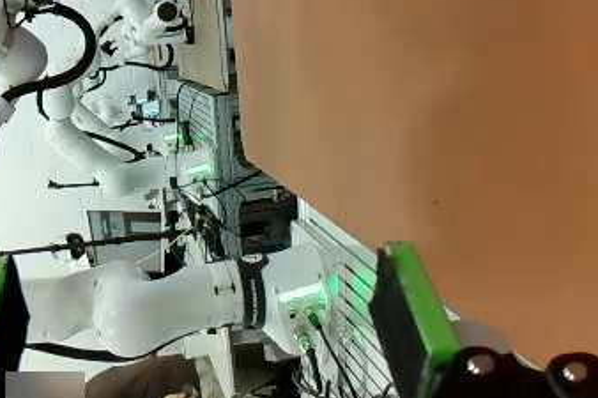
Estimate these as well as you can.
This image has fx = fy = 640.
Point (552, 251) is 0 centimeters above the table.
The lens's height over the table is 27 centimeters.
